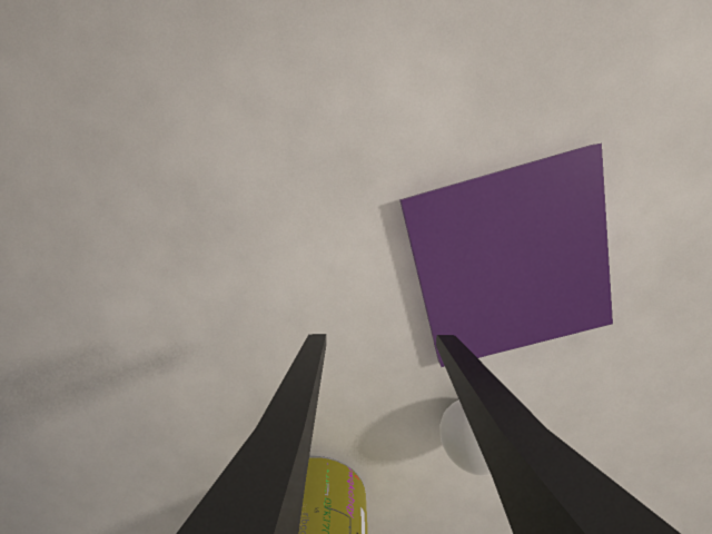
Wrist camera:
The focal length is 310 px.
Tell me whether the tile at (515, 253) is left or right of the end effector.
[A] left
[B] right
B

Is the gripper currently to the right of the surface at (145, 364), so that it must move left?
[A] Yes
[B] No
A

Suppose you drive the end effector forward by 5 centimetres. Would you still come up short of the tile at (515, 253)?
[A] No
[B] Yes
B

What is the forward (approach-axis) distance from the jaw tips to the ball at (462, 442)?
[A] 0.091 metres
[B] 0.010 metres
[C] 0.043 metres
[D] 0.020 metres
C

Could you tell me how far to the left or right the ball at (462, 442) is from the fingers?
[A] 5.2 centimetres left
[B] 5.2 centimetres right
B

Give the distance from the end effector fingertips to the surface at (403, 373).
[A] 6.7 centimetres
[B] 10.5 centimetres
B

